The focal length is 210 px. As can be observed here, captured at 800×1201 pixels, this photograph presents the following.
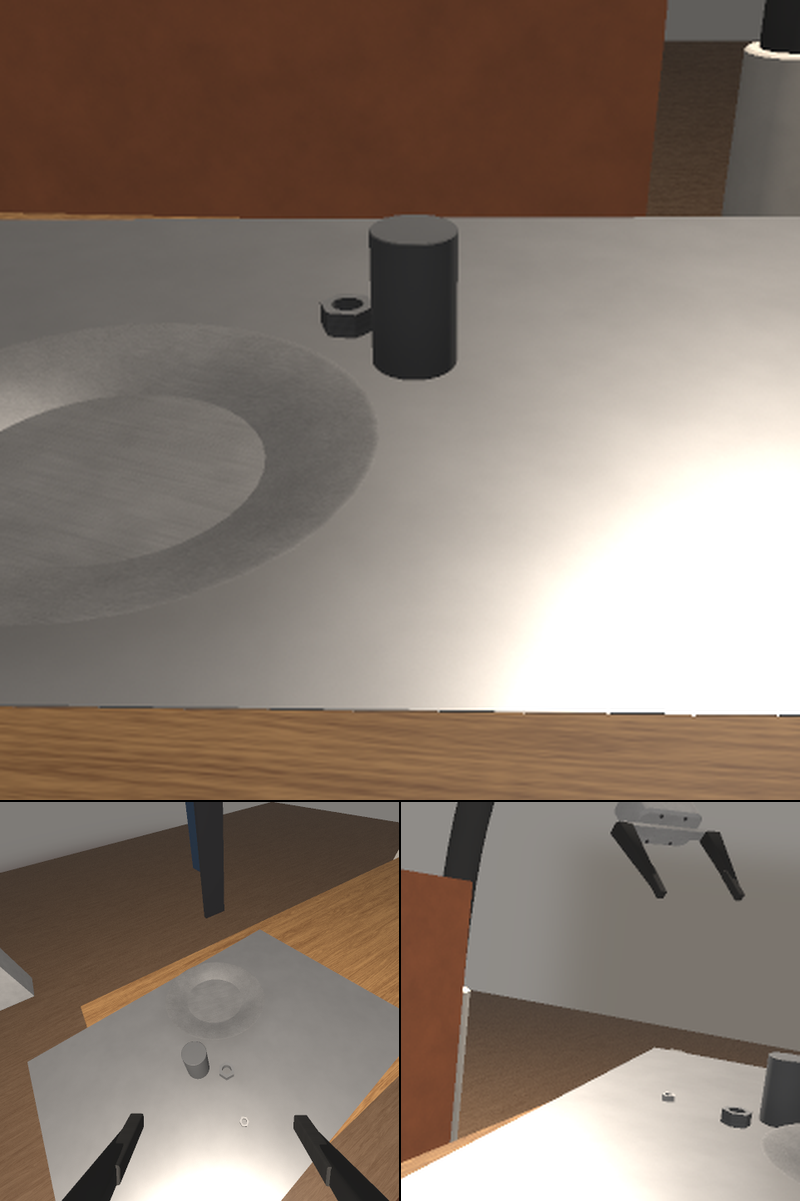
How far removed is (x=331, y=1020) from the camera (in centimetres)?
41.5

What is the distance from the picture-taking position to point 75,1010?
4.563 feet

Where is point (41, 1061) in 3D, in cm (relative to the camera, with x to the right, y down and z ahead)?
(-32.0, 12.2, 43.3)

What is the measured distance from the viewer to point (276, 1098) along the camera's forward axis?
34.1cm

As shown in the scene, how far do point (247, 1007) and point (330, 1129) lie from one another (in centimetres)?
24.6

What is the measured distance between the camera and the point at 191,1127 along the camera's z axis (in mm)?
330

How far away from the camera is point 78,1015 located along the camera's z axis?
1362mm

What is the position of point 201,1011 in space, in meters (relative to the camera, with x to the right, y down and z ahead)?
(0.005, 0.021, 0.461)

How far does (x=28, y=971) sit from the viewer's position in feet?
5.544

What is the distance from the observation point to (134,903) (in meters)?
2.217

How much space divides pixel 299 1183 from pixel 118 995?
92.1 centimetres

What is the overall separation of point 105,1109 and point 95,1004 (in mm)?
251

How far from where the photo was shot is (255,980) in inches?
18.95

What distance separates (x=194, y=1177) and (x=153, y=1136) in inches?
3.26

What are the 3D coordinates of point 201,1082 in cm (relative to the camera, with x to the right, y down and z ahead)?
(0.4, 14.5, 37.1)

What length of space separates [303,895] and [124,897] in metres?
1.876

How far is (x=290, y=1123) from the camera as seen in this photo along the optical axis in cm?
31.7
